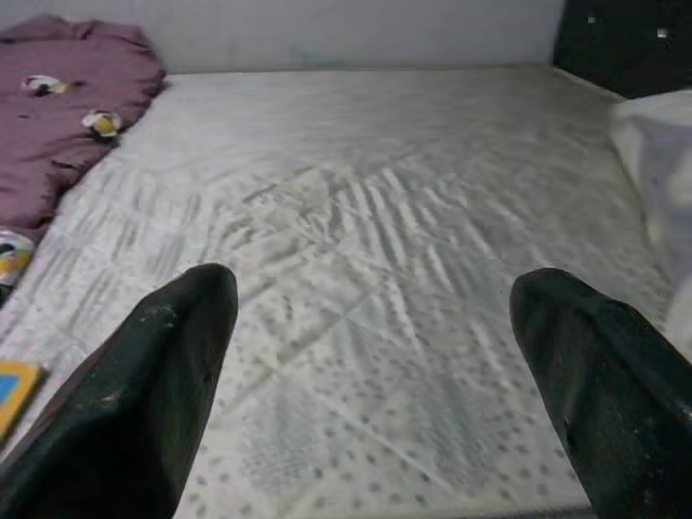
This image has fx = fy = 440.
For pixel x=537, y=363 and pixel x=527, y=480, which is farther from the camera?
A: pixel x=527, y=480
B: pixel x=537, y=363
A
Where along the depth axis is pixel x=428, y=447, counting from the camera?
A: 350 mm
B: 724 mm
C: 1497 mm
A
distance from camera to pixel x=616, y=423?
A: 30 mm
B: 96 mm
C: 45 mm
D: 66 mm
D
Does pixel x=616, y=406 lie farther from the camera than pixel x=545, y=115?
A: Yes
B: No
B
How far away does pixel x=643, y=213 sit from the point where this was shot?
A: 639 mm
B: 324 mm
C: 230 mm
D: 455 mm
A
